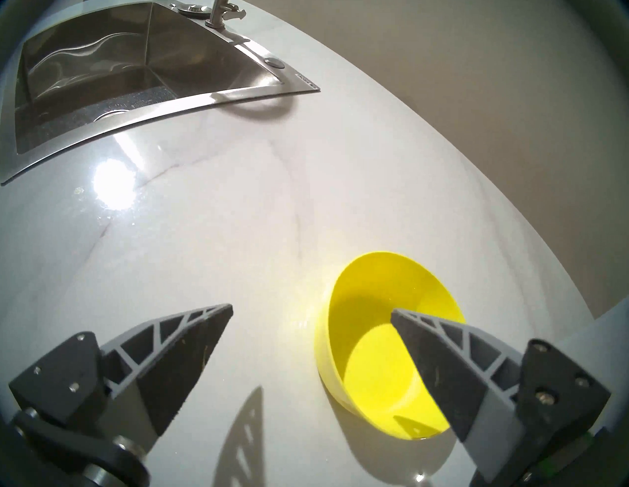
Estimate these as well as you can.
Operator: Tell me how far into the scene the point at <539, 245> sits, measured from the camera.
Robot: 0.475 m.
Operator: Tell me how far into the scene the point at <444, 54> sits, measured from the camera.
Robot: 0.621 m.
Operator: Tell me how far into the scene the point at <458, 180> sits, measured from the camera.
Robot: 0.434 m.
